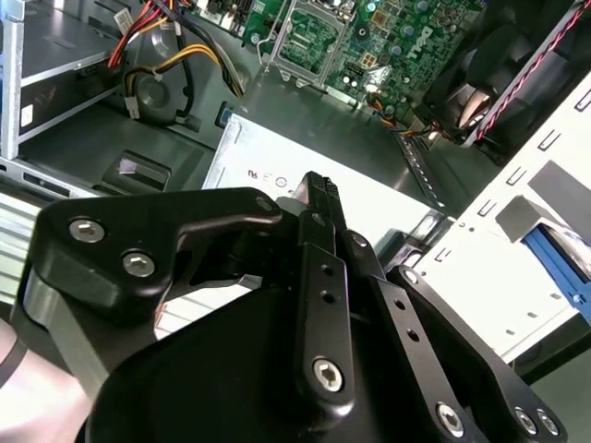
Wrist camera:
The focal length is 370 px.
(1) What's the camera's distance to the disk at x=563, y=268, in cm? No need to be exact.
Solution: roughly 32 cm
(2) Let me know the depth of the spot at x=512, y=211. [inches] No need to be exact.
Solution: roughly 15 in
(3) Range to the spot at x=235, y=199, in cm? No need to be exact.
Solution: roughly 11 cm
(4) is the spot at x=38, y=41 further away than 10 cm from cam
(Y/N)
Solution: Y
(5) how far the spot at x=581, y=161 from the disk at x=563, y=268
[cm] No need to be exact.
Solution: roughly 11 cm
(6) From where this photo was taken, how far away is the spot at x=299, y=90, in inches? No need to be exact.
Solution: roughly 11 in
